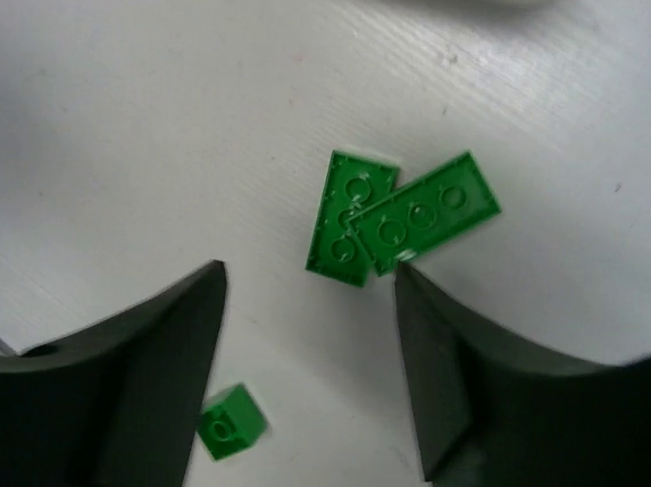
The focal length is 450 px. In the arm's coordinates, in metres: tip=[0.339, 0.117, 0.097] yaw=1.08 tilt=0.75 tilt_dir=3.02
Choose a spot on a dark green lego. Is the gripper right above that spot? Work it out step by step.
Dark green lego: at (358, 181)
Spot straight below the gripper: (362, 229)
Offset right in the image ≈ -0.005 m
Offset up in the image ≈ 0.022 m
Image right, in the arm's axes = (cos(yaw), sin(yaw)) = (cos(1.08), sin(1.08)) = (0.471, 0.882)
Image up, in the arm's axes = (-sin(yaw), cos(yaw)) = (-0.882, 0.471)
Move = offset right × image right + offset up × image up = -0.005 × (0.471, 0.882) + 0.022 × (-0.882, 0.471) = (-0.022, 0.006) m
New position = tip + move = (0.339, 0.117) + (-0.022, 0.006) = (0.317, 0.123) m
Length of the move = √((-0.022)² + 0.006²) = 0.023 m
Lined up (within 0.02 m)? 0.023 ≥ 0.02, so no
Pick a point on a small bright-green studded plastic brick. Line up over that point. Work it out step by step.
Small bright-green studded plastic brick: at (232, 425)
Spot straight below the gripper: (362, 229)
Offset right in the image ≈ -0.075 m
Offset up in the image ≈ -0.122 m
Image right, in the arm's axes = (cos(yaw), sin(yaw)) = (cos(1.08), sin(1.08)) = (0.471, 0.882)
Image up, in the arm's axes = (-sin(yaw), cos(yaw)) = (-0.882, 0.471)
Move = offset right × image right + offset up × image up = -0.075 × (0.471, 0.882) + (-0.122) × (-0.882, 0.471) = (0.072, -0.124) m
New position = tip + move = (0.339, 0.117) + (0.072, -0.124) = (0.411, -0.007) m
Length of the move = √(0.072² + (-0.124)²) = 0.143 m
Already lined up (within 0.02 m)? 0.143 ≥ 0.02, so no
